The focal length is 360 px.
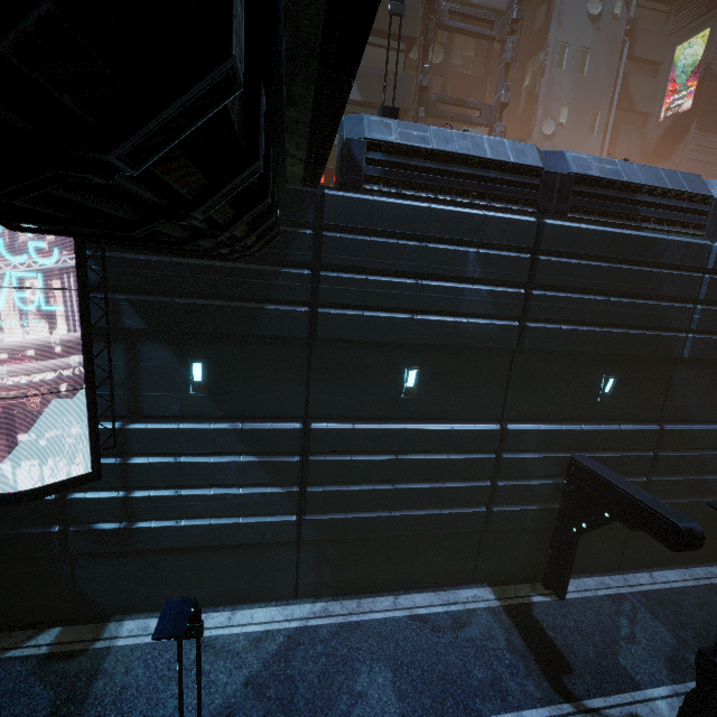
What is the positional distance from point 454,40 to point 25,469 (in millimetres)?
26655

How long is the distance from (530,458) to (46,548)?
13.7 meters

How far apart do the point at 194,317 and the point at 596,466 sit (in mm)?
12237

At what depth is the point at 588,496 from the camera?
10844mm

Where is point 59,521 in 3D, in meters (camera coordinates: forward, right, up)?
(9.16, -7.63, -4.17)

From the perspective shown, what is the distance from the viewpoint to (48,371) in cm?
849

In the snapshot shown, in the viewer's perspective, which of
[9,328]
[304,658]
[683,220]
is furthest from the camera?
[683,220]

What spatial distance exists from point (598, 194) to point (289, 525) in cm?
1312

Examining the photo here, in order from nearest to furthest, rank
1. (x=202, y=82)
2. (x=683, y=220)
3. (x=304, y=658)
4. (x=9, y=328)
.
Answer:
(x=202, y=82) → (x=9, y=328) → (x=304, y=658) → (x=683, y=220)

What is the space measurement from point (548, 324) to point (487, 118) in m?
14.8

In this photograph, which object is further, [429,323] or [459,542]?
[459,542]

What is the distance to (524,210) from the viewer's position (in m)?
10.0

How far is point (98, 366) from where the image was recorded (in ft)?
27.0

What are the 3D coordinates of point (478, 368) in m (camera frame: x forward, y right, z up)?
(10.58, 3.55, -0.28)

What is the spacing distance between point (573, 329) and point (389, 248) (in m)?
6.10

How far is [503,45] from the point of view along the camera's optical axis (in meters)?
18.8

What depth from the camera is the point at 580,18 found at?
20750mm

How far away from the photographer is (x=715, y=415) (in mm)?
12719

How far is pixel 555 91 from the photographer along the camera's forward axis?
21.4 metres

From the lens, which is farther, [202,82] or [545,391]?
[545,391]

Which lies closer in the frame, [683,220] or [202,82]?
[202,82]

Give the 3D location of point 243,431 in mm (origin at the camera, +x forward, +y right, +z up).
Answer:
(9469, -3033, -1938)

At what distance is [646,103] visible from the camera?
2416cm
